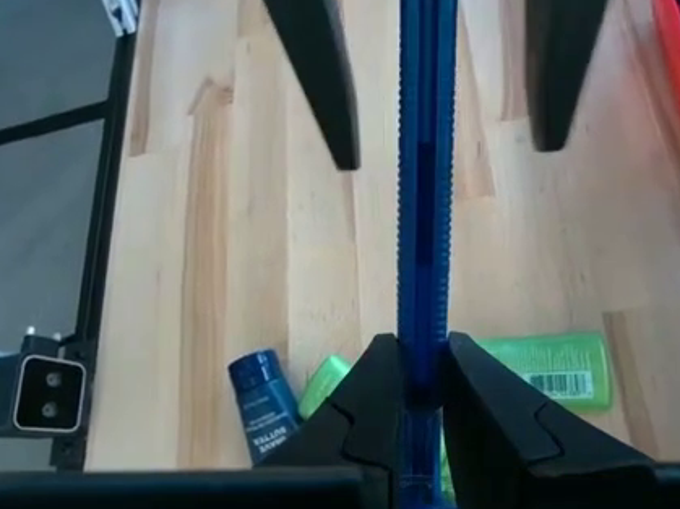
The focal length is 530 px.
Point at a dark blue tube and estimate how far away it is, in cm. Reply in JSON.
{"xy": [262, 399], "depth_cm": 28.5}
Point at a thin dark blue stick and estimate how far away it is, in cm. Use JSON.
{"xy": [424, 164], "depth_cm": 9.3}
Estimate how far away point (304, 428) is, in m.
0.07
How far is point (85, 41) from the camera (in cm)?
183.6
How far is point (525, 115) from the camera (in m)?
0.33
